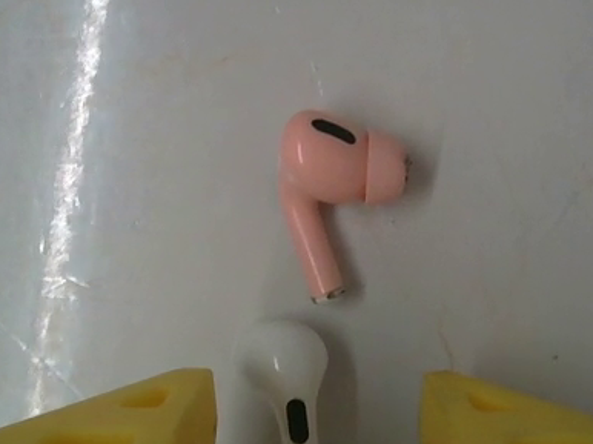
Does the distance between the pink earbud at (334, 162) and the gripper's forward line exceed 2 cm? (Y/N) -> Y.
Is the white earbud at (283, 358) down or up from the pink earbud at (334, 162) as it appears in the image? -> down
